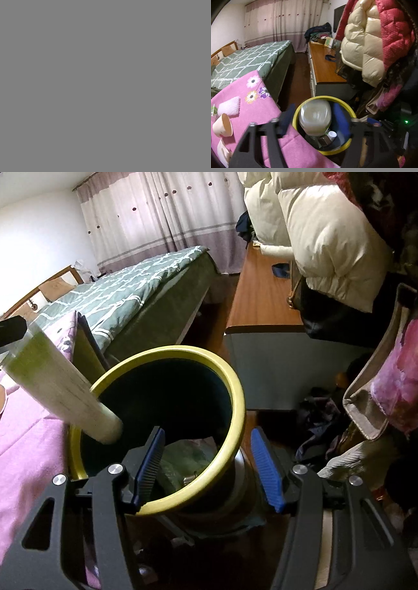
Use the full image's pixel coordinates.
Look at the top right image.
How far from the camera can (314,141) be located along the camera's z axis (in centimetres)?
34.8

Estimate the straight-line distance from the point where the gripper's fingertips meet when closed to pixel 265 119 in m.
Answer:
0.16

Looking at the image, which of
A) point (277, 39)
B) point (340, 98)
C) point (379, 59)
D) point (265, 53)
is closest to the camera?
point (379, 59)

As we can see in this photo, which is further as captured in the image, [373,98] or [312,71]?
[312,71]

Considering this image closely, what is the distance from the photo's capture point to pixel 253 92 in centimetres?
25.0

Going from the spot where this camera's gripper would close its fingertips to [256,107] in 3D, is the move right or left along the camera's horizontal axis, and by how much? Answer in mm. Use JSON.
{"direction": "left", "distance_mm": 192}

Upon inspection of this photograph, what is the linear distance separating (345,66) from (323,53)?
0.57 meters

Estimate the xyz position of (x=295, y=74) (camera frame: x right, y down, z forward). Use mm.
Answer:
(-409, -240, 1750)

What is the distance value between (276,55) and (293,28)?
6.157 feet

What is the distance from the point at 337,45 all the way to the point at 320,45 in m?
0.35

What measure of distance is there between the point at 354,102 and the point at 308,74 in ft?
4.26

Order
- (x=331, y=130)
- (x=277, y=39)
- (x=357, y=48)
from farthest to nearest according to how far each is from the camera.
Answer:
(x=277, y=39)
(x=331, y=130)
(x=357, y=48)

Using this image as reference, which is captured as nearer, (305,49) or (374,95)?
(374,95)

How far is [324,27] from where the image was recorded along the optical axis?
1.72 m

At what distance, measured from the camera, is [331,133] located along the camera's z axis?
13.89 inches

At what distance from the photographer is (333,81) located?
0.62m

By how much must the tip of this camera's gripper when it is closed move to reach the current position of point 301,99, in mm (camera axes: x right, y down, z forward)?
(-198, 200, 1116)

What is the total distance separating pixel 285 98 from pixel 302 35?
2.16 m

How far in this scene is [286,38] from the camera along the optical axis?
7.450ft

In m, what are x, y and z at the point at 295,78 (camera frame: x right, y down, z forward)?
(-0.374, -0.150, 1.653)

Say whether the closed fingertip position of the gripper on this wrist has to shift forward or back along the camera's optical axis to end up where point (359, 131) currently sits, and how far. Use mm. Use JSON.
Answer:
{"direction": "back", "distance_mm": 79}

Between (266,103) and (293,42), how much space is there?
8.874 feet

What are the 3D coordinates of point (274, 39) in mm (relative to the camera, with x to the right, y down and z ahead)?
(-1389, -1621, 2225)

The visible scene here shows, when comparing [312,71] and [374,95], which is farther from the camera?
[312,71]

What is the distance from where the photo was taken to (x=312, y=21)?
6.799 feet

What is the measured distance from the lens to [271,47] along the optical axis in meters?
1.28

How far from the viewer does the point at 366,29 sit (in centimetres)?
21.6
